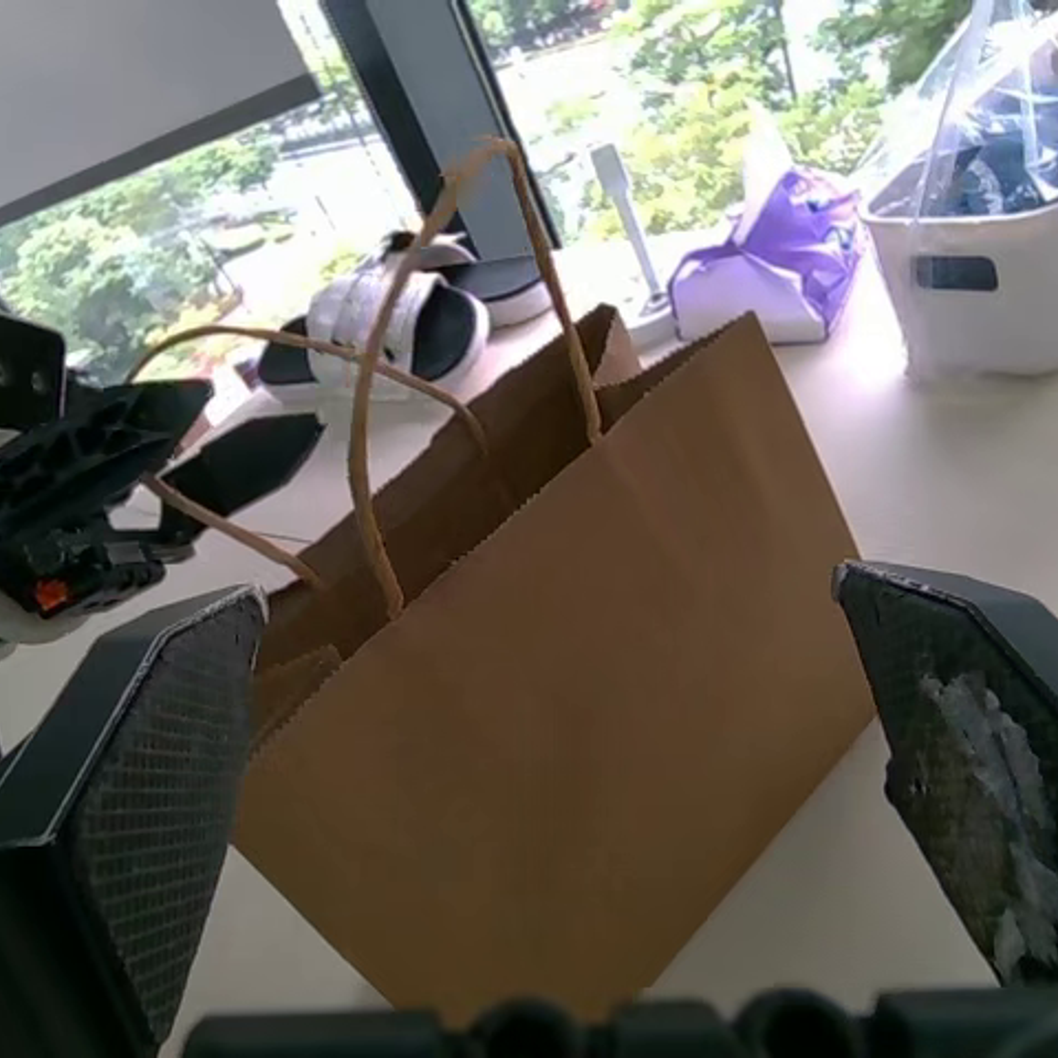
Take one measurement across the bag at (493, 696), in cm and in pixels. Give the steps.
Actual span ≈ 20.1 cm
Endpoints: (307, 918), (775, 361)
Span in pixels = √((775 - 307)² + (918 - 361)²) = 728 px
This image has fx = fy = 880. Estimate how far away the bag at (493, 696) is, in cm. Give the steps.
Depth = focal length · actual span / span in pixels = 880 · 20.1 / 728 = 24.3 cm
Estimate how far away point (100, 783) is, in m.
0.07
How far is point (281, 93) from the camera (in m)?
1.08
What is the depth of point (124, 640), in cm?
8.1
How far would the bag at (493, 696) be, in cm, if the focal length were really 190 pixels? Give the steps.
Depth = focal length · actual span / span in pixels = 190 · 20.1 / 728 = 5.2 cm
